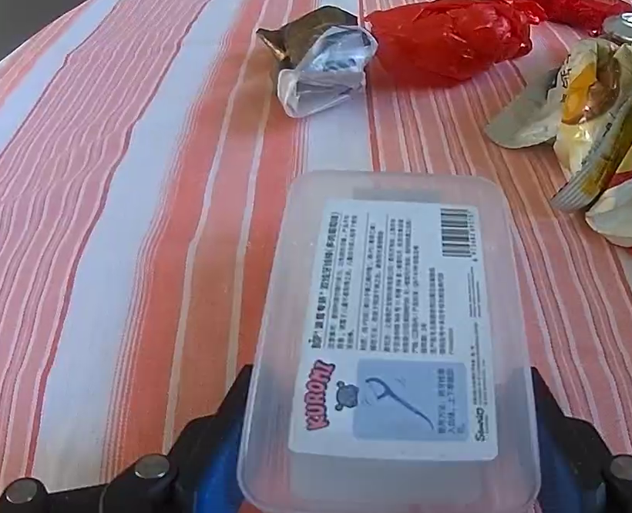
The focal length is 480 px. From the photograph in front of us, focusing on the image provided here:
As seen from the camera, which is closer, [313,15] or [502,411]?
[502,411]

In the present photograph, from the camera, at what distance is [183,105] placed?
21.7 centimetres

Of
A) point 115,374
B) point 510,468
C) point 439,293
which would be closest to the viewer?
point 510,468

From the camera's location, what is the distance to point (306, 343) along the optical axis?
0.100m

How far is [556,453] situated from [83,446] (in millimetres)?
123

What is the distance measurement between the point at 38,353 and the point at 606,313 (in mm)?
188

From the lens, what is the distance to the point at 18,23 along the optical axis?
32.76 inches

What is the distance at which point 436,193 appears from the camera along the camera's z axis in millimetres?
122

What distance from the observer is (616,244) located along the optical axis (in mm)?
146

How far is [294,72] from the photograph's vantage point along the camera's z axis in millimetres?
175

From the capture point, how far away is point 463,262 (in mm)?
108

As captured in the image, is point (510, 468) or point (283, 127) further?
point (283, 127)

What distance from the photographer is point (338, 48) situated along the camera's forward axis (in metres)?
0.178

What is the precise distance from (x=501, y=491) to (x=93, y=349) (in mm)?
124

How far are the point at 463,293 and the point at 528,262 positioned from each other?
0.184 ft

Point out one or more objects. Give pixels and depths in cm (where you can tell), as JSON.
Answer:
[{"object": "silver-brown wrapper", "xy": [320, 62], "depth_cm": 17.4}, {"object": "clear plastic box", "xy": [389, 332]}, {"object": "red plastic bag", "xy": [451, 39], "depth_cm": 18.5}, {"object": "striped tablecloth", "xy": [50, 255], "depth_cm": 16.5}]

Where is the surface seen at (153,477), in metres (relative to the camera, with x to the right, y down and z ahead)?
(-0.031, 0.040, 0.076)

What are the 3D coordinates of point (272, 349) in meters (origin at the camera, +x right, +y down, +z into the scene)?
(-0.010, 0.020, 0.102)
